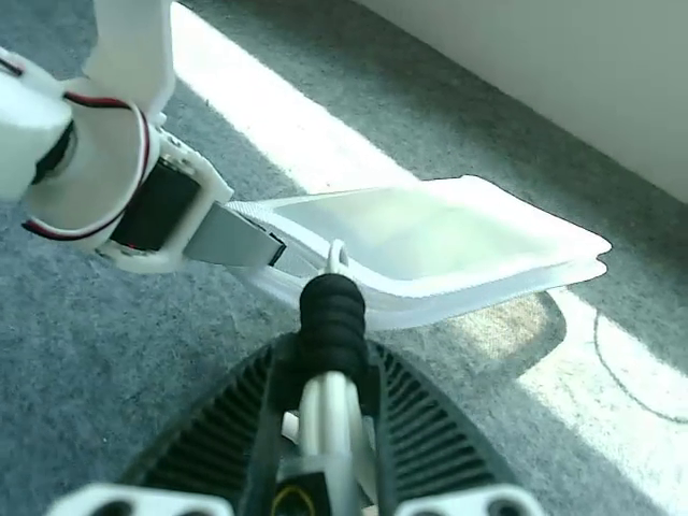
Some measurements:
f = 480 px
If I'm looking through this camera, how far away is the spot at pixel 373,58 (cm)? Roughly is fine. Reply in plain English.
Along the camera's viewing axis, the spot at pixel 373,58 is 50 centimetres out.
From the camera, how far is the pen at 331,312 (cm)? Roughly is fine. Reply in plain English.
The pen at 331,312 lies at roughly 12 centimetres from the camera.
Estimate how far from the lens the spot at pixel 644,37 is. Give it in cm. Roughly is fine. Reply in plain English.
The estimated depth of the spot at pixel 644,37 from the camera is 38 centimetres.
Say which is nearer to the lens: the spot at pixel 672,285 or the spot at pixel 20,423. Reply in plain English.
Comparing the spot at pixel 672,285 with the spot at pixel 20,423, the nearer to the camera is the spot at pixel 20,423.
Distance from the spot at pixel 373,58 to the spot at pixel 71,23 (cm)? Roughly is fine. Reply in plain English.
The real-world distance between the spot at pixel 71,23 and the spot at pixel 373,58 is approximately 29 centimetres.
